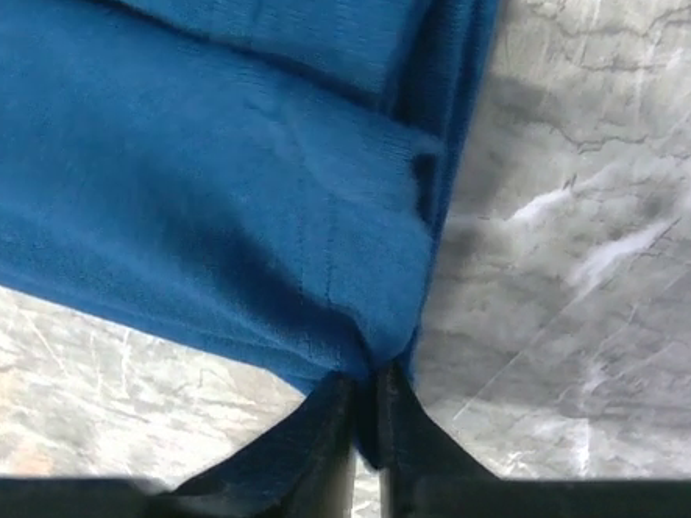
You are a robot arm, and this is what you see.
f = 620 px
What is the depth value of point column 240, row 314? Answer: 13.7 centimeters
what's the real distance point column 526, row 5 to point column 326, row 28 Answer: 2.8 centimeters
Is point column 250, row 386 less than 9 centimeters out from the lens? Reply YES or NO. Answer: NO
